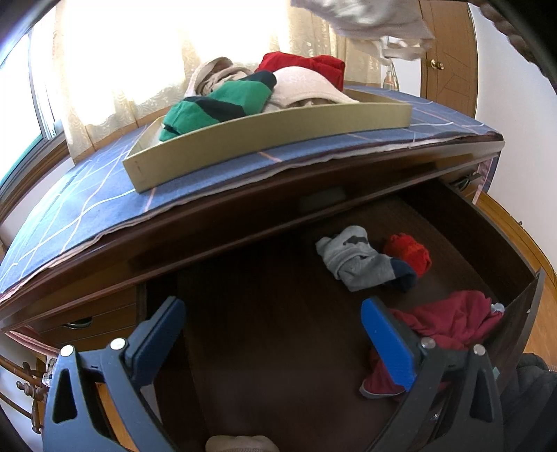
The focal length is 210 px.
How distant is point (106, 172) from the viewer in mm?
223

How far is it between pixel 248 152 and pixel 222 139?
0.079 ft

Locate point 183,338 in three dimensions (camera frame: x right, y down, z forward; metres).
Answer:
(-0.099, 0.113, 0.204)

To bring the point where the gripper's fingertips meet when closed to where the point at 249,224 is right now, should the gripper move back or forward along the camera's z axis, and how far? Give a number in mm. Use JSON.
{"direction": "forward", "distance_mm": 22}

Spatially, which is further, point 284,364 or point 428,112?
point 428,112

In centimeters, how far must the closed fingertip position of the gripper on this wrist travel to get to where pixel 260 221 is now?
5.4

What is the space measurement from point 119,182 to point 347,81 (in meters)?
0.814

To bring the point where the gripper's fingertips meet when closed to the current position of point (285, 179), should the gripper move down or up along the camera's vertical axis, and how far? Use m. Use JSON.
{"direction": "up", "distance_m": 0.072}

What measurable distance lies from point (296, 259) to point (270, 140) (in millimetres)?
159

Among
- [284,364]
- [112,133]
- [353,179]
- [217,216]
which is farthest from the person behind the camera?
[112,133]

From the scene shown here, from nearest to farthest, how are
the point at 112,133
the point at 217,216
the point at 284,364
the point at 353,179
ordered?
the point at 217,216 < the point at 353,179 < the point at 284,364 < the point at 112,133

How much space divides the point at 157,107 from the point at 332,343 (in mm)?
701

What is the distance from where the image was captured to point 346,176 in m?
0.150

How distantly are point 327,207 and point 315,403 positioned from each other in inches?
7.01

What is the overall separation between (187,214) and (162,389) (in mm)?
129

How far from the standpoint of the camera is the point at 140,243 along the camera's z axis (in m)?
0.121

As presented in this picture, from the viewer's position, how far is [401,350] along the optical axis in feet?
0.206

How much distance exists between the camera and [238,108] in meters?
0.176

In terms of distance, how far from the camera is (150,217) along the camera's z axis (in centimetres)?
12.0

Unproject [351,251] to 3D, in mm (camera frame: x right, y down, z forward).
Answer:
(94, 17, 240)

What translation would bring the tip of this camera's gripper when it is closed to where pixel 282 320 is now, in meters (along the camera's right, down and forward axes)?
(0.011, 0.053, 0.084)

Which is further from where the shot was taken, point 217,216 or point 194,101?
point 194,101

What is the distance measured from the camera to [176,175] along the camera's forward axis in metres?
0.148

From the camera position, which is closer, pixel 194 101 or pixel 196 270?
pixel 194 101

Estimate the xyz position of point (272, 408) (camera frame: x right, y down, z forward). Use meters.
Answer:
(0.000, 0.156, 0.149)

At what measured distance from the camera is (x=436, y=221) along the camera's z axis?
27.2cm

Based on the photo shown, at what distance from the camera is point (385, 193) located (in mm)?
195
